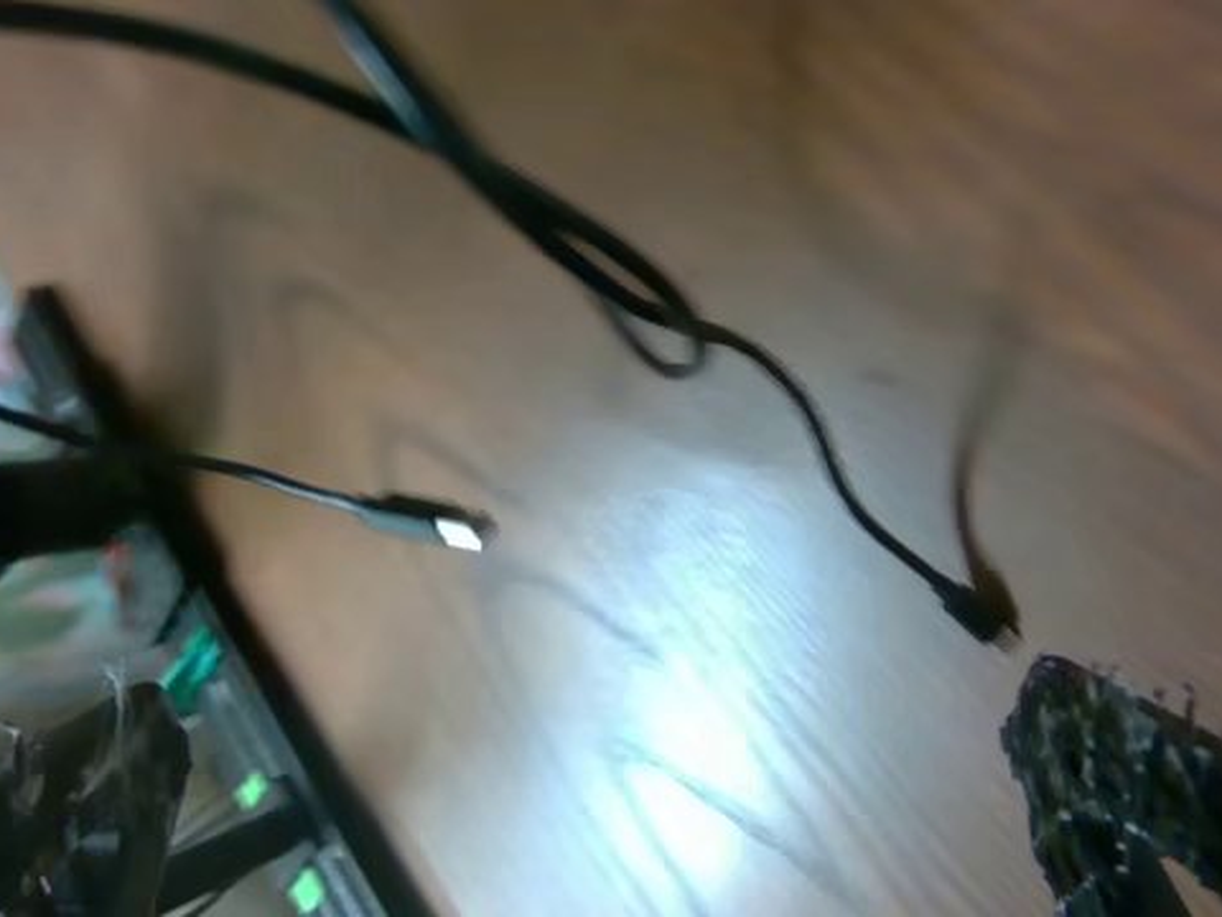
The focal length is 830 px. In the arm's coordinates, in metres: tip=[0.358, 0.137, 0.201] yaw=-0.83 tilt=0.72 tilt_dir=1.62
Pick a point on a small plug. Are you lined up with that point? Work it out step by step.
Small plug: at (426, 520)
Going straight down, the gripper lands at: (936, 567)
Offset right in the image: about -0.234 m
Offset up in the image: about 0.003 m
Image right, in the arm's axes = (cos(yaw), sin(yaw)) = (cos(-0.83), sin(-0.83)) = (0.675, -0.738)
Image up, in the arm's axes = (-sin(yaw), cos(yaw)) = (0.738, 0.675)
Move = offset right * image right + offset up * image up = -0.234 * (0.675, -0.738) + 0.003 * (0.738, 0.675) = (-0.156, 0.175) m
New position = tip + move = (0.358, 0.137) + (-0.156, 0.175) = (0.202, 0.312) m
Distance to move = sqrt((-0.156)^2 + 0.175^2) = 0.234 m
Lined up (within 0.02 m)? 0.234 >= 0.02, so no
